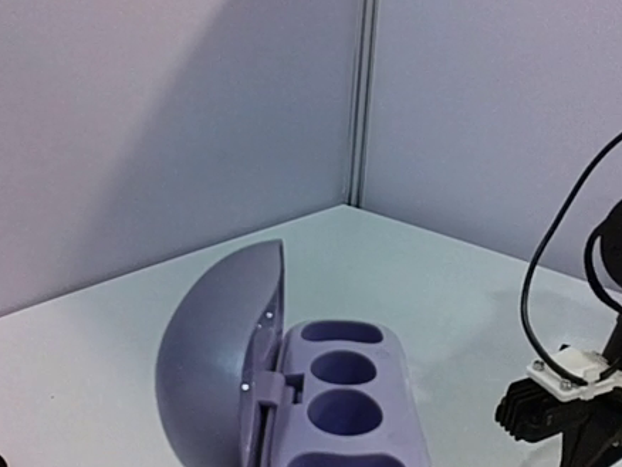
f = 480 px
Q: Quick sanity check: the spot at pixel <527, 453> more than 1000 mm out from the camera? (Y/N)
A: N
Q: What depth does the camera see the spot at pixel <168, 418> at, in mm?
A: 78 mm
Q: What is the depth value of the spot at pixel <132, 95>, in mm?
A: 640 mm
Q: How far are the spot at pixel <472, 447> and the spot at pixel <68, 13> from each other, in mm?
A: 680 mm
